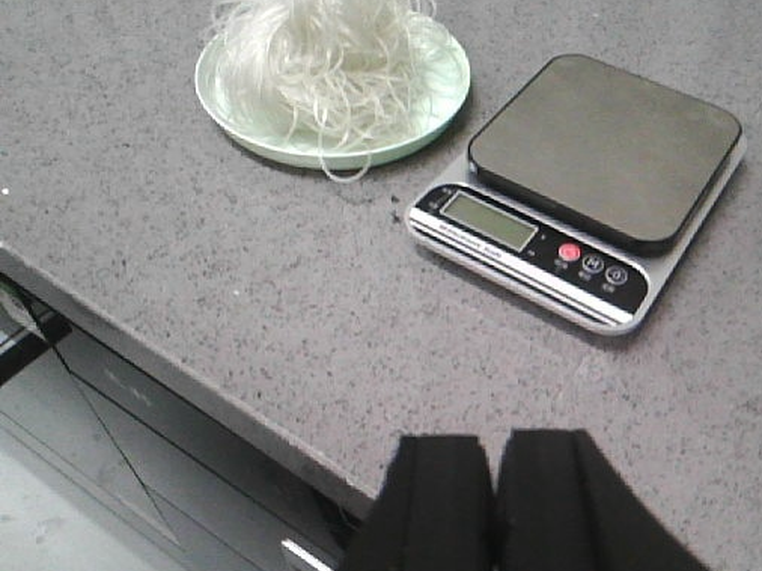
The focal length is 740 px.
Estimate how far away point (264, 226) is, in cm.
43.6
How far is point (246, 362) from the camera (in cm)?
37.6
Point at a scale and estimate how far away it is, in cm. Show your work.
Location: (577, 199)
Edge pixels: (487, 125), (686, 246)
Size in pixels = sqrt((686 - 487)**2 + (246 - 125)**2) = 233 px
True size ~ 13.9 cm
Distance from the camera = focal length * true size / size in pixels = 740 * 13.9 / 233 = 44.1 cm
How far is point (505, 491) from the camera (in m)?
0.098
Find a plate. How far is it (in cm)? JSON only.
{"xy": [432, 112], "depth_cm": 49.0}
